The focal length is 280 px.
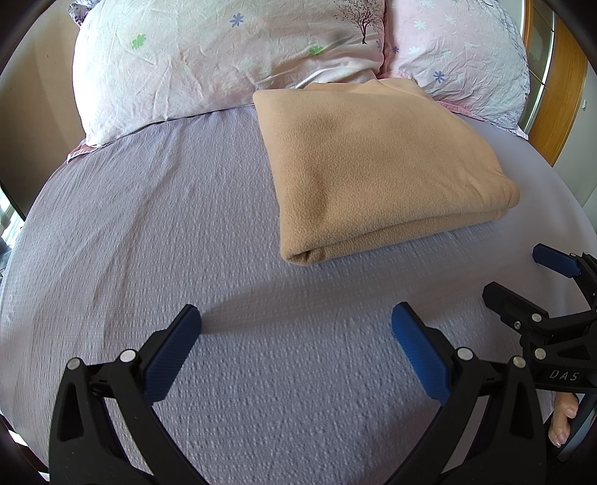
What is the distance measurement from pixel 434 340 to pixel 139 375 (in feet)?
0.33

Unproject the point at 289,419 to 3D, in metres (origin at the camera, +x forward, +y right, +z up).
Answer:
(0.114, -0.005, -0.092)

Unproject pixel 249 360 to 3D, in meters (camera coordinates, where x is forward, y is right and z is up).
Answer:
(0.132, -0.028, -0.063)

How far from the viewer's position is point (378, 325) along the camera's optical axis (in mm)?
145

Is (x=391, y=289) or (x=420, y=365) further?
(x=391, y=289)

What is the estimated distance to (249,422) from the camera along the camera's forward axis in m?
0.11

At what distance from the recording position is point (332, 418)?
0.11m

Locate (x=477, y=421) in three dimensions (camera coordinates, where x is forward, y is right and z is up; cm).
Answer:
(9.6, 11.1, -10.6)

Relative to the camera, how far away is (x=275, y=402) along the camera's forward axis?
119 millimetres

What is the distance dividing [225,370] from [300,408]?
48mm

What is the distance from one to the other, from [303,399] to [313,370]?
0.02 m

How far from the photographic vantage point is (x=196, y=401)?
0.12 metres

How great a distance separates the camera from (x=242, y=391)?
0.398 ft

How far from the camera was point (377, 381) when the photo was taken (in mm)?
125

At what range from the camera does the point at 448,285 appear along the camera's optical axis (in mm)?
162

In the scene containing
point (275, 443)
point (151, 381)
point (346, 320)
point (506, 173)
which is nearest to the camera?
point (151, 381)

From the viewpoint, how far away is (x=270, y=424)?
111mm

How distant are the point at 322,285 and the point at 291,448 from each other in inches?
4.06

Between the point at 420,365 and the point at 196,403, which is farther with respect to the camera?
the point at 196,403

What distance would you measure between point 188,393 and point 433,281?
0.18 meters

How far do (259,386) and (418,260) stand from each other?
0.14 meters

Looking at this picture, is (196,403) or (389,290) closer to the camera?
(196,403)

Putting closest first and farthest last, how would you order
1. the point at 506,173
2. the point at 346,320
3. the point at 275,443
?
the point at 275,443 → the point at 346,320 → the point at 506,173
